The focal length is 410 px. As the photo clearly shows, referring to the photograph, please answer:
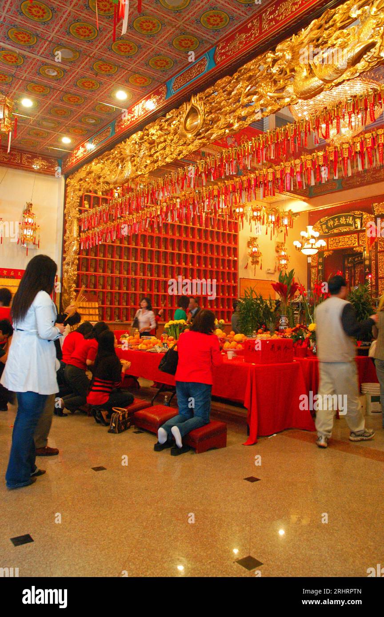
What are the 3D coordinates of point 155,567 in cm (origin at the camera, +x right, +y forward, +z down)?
(-15, 175, 110)

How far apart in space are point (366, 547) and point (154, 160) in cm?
609

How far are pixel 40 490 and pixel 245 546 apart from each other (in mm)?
1370

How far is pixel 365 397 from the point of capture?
189 inches

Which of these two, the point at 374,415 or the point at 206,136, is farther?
the point at 206,136

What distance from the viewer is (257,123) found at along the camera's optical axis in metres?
11.2

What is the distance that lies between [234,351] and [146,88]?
14.8 ft

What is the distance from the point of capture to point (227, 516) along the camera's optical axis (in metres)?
2.24

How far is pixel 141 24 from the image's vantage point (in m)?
5.06

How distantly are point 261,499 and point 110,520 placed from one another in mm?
891

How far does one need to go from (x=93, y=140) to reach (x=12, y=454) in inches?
276

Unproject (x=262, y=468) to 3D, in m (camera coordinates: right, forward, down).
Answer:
(0.51, 2.99, 1.16)

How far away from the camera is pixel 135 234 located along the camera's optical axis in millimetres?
9961

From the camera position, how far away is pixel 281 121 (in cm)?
1172

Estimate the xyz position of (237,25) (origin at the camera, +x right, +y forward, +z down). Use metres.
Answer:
(0.55, 5.01, -3.44)

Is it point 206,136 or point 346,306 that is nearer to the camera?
point 346,306

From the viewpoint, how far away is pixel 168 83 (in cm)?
619

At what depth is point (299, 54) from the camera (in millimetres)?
4348

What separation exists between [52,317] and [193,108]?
435 cm

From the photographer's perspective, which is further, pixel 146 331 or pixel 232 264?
pixel 232 264

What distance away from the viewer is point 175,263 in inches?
415
